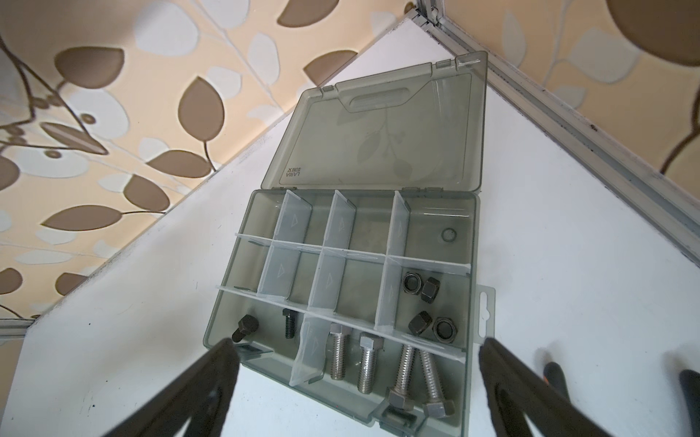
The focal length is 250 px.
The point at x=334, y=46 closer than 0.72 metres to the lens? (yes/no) yes
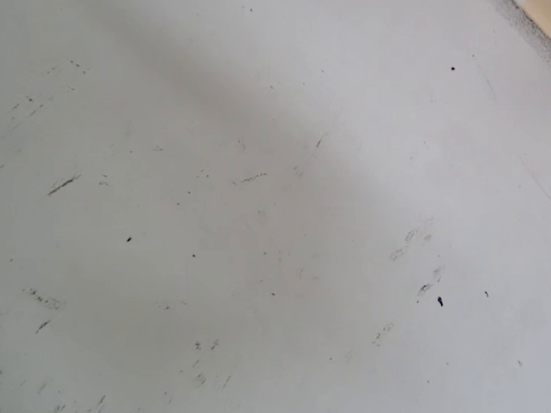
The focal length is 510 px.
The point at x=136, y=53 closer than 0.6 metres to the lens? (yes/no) yes
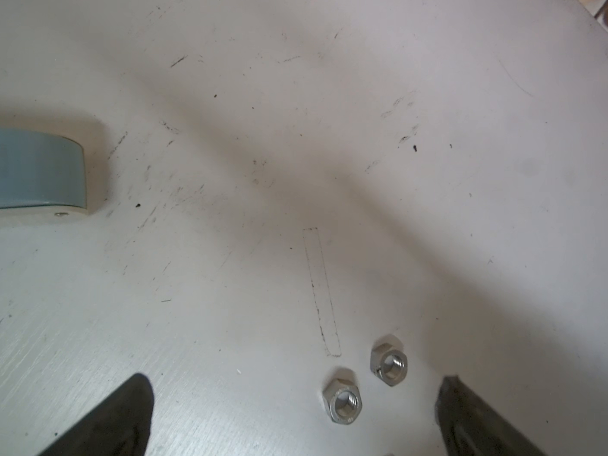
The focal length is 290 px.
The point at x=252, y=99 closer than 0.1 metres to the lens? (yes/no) no
